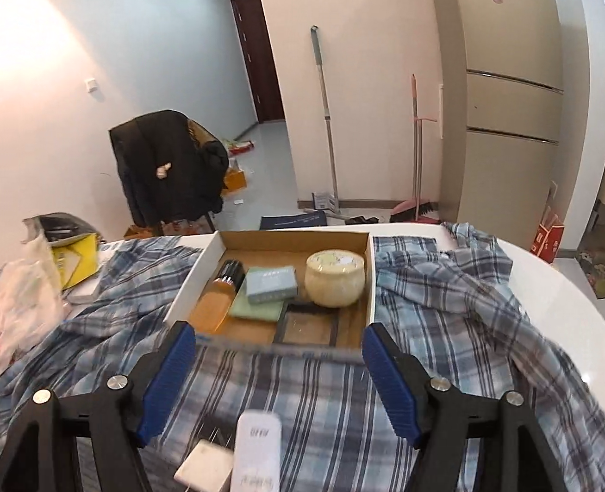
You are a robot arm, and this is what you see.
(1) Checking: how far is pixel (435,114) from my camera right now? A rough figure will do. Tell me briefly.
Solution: From where the picture was taken, pixel (435,114) is about 4 feet away.
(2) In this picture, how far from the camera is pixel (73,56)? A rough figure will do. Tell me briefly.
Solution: Pixel (73,56) lies at roughly 4 feet from the camera.
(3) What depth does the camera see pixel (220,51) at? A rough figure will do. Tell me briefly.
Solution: Relative to the camera, pixel (220,51) sits at a depth of 10 feet.
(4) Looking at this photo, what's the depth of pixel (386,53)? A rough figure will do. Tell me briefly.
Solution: The estimated depth of pixel (386,53) from the camera is 4 feet.
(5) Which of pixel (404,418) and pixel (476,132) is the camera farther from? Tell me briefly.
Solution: From the camera's viewpoint, the farther of pixel (404,418) and pixel (476,132) is pixel (476,132).
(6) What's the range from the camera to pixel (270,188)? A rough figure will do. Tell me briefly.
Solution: The depth of pixel (270,188) is 8 feet.
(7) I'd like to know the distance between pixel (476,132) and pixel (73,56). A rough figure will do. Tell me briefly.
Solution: The segment joining pixel (476,132) and pixel (73,56) has a length of 8 feet.
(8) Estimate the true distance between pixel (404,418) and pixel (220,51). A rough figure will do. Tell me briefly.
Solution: A straight line from pixel (404,418) to pixel (220,51) would be 13 feet long.
